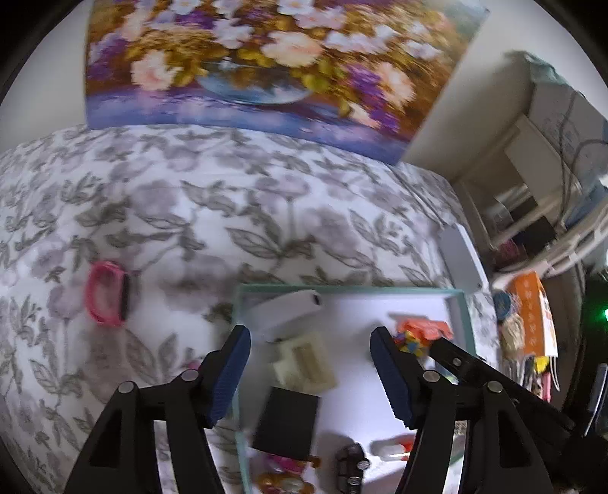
Prompt: Is the separation between pixel (124, 228) and the camera under 0.3 m? Format: JSON
Response: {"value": true}

Prompt: Is the separation between pixel (280, 250) and the camera under 0.1 m? Format: JSON
Response: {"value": false}

Prompt: Is the separation between the floral cloth at (228, 198) and the camera under 0.13 m? Format: JSON
Response: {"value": false}

Prompt: Is the separation between pixel (361, 87) and the camera under 0.2 m? Format: JSON
Response: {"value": false}

